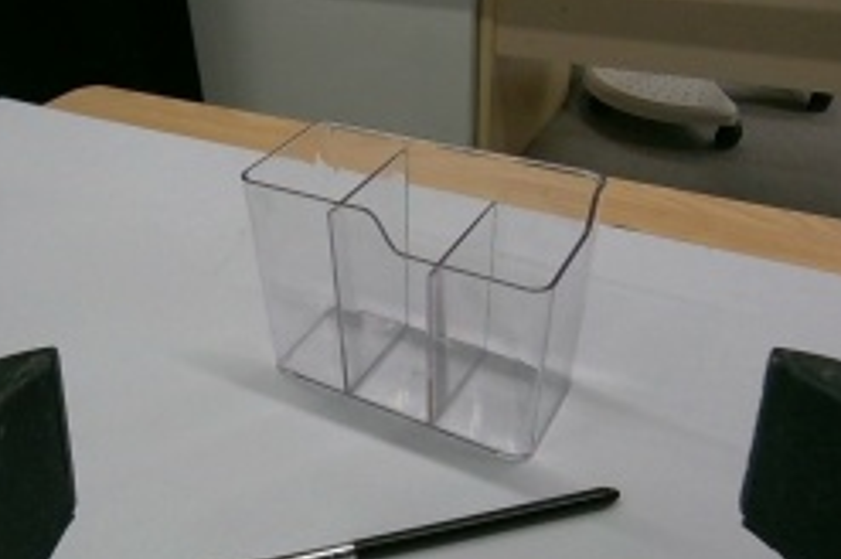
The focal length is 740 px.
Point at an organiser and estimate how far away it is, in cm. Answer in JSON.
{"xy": [423, 236], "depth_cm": 32.3}
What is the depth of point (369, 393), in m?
0.325
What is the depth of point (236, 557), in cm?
27.4
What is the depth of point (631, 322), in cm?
35.8
